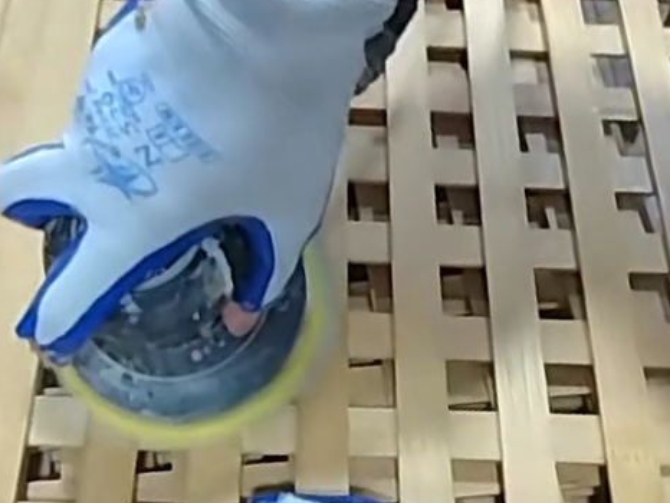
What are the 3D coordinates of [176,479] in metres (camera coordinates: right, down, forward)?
(-0.065, 0.093, 0.380)

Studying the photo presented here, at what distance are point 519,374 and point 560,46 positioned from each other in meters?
0.198

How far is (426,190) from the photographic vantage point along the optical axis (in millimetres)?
455

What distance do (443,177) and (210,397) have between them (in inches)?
6.68

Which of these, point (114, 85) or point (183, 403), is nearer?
point (114, 85)

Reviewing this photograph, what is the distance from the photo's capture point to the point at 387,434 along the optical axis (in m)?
0.386

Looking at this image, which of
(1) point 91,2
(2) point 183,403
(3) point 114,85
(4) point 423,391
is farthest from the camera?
(1) point 91,2

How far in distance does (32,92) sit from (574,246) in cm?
26.9

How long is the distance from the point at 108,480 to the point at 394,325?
13.7 centimetres

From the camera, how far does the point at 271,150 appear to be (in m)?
0.290

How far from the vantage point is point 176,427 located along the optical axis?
0.366m

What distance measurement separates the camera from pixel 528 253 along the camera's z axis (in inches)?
17.09

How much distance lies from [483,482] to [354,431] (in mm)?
58

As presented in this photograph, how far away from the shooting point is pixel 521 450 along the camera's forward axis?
387mm

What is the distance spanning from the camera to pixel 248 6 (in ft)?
0.902

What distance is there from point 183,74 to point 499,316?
0.635ft

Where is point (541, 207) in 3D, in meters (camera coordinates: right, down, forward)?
(0.100, -0.021, 0.466)

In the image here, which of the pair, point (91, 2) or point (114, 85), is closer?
point (114, 85)

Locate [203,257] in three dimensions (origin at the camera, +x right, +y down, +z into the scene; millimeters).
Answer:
(-44, 2, 313)

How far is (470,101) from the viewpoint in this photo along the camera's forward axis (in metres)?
0.484

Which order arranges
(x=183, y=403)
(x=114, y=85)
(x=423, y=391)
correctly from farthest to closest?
1. (x=423, y=391)
2. (x=183, y=403)
3. (x=114, y=85)

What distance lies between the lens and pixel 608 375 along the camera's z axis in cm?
41.1
